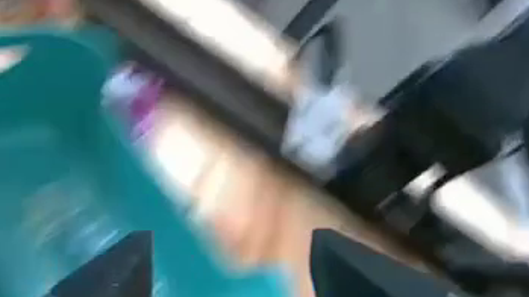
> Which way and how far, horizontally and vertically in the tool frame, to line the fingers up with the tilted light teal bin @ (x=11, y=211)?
Left: 4.5 in, down: 2.5 in
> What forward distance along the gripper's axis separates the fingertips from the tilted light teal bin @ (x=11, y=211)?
6.2 in
